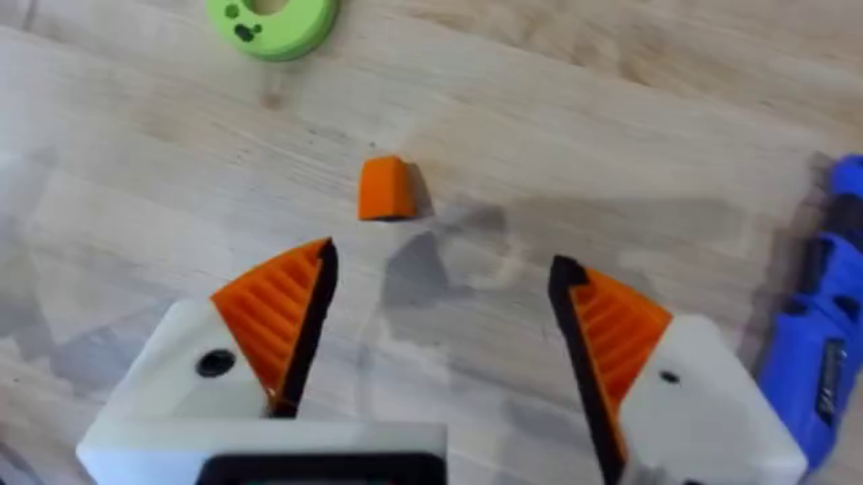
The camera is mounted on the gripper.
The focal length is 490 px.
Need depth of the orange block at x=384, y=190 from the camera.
That's 0.287m.
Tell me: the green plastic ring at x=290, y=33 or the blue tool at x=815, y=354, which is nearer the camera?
The blue tool, I think.
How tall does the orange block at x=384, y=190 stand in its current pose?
It's 0.066m tall.
